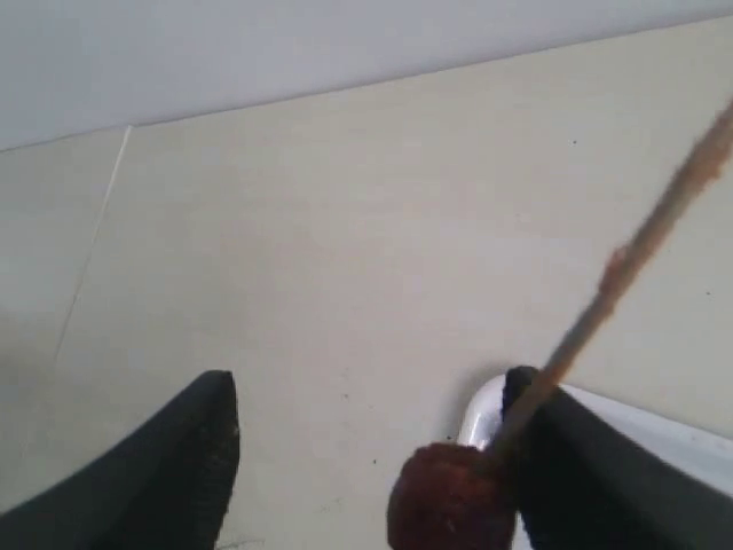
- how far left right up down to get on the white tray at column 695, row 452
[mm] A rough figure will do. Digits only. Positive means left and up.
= -135, -84
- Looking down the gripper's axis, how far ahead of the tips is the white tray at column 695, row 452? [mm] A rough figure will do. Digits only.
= 88
